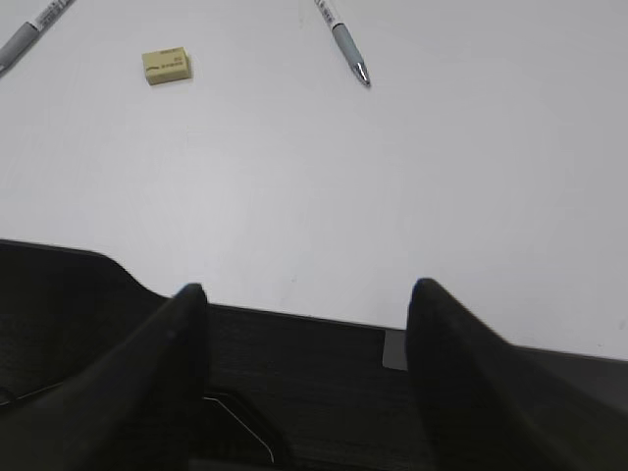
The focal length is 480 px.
Do you see a pen anywhere? Write 1 for yes and 0 for no.
1
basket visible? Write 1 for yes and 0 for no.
0
